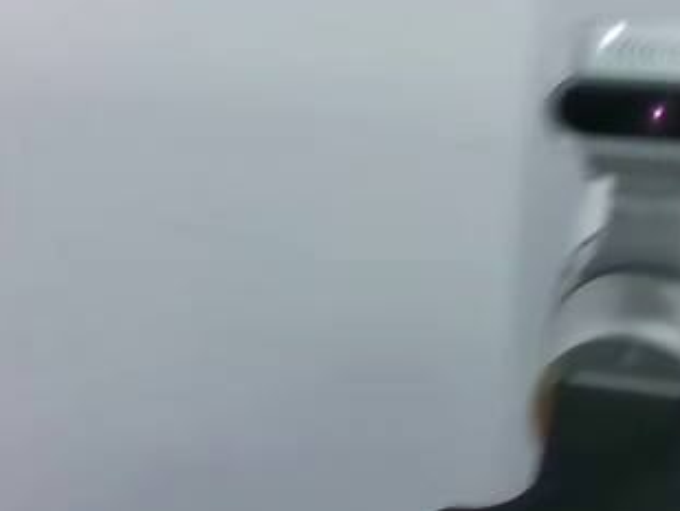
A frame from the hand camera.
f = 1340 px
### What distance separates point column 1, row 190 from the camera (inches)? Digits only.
31

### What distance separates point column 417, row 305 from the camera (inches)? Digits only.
33

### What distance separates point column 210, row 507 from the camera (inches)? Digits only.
34

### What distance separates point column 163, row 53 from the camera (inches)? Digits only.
31

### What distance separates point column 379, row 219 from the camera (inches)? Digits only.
32

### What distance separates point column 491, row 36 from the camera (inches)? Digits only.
31

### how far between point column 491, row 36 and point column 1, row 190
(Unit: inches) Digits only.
12

